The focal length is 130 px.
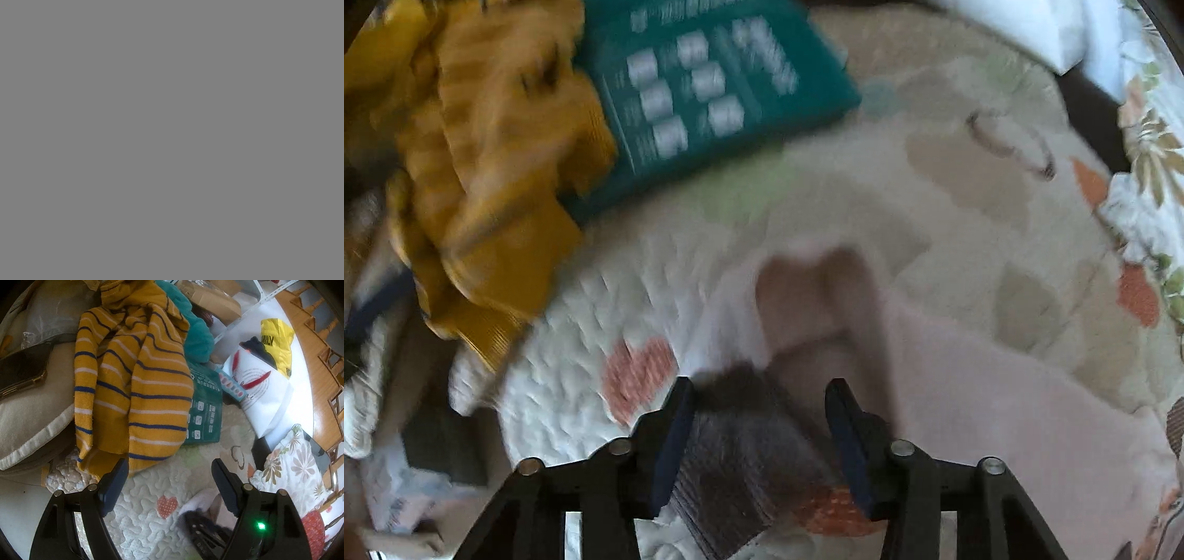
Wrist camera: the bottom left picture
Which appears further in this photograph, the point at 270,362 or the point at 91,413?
the point at 270,362

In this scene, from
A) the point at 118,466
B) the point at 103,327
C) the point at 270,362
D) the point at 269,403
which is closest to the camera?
the point at 118,466

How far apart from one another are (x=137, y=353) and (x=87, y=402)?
0.286ft

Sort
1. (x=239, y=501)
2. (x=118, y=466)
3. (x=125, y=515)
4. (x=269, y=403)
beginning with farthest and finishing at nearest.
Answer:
(x=269, y=403) > (x=125, y=515) > (x=118, y=466) > (x=239, y=501)

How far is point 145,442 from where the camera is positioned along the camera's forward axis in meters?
0.151

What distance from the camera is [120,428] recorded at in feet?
0.488

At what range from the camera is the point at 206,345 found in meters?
0.315

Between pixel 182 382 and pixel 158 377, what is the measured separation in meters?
0.033

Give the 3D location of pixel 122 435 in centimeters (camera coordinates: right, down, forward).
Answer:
(-5.8, 1.4, 15.3)

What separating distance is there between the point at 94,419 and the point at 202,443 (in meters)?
0.287

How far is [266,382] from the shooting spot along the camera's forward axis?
418mm

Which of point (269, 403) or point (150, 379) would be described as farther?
point (269, 403)

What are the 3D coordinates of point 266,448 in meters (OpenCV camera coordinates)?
(0.503, 0.126, 0.558)

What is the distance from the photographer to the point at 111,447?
15.0 cm

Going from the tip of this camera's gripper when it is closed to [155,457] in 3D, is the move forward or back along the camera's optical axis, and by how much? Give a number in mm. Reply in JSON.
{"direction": "forward", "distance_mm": 21}

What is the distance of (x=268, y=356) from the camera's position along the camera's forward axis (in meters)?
0.385

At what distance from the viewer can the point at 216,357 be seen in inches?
24.37

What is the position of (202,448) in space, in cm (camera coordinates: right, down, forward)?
(8.6, 6.5, 34.0)

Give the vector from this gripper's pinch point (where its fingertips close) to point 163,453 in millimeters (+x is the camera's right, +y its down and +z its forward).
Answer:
(-8, 0, 27)

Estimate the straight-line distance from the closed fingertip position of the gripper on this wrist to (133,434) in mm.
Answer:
53

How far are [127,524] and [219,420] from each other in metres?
0.333

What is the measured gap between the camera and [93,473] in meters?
0.132

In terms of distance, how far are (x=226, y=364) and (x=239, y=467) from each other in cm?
46.2

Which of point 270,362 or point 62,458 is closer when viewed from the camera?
point 62,458

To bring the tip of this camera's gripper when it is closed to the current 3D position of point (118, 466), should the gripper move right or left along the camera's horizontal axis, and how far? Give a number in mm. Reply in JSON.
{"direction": "left", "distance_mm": 40}

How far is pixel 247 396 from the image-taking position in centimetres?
49.4

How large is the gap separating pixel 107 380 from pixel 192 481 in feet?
0.808
